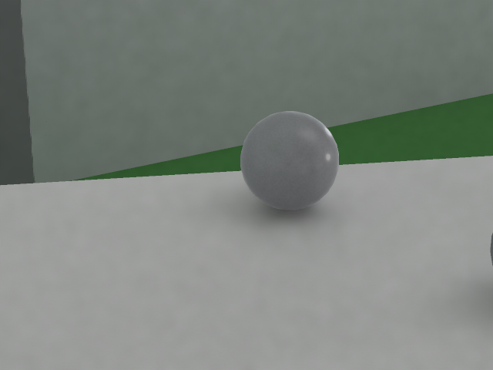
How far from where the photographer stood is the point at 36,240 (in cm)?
46.1

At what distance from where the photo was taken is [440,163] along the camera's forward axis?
539 mm

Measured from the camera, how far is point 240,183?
516mm

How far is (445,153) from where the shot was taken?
4.468 m

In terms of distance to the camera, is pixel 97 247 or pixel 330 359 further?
pixel 97 247

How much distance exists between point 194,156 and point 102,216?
3.949m

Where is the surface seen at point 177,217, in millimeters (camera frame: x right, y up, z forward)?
(-30, -14, 482)

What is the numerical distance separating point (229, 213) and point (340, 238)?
5.2cm

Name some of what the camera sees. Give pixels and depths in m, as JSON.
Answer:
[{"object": "ball", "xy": [290, 160], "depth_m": 0.464}]

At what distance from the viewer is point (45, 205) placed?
1.618 feet

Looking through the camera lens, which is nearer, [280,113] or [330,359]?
[330,359]

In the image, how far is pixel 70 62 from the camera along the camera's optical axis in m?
4.028

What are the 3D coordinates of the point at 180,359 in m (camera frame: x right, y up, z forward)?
(-0.022, -0.059, 0.379)

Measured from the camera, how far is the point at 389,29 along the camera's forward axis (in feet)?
15.452

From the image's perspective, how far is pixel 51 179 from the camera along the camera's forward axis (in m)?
4.158

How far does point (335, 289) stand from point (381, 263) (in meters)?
0.029

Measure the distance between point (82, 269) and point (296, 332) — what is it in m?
0.095

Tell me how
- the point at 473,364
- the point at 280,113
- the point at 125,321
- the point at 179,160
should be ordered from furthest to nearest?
1. the point at 179,160
2. the point at 280,113
3. the point at 125,321
4. the point at 473,364
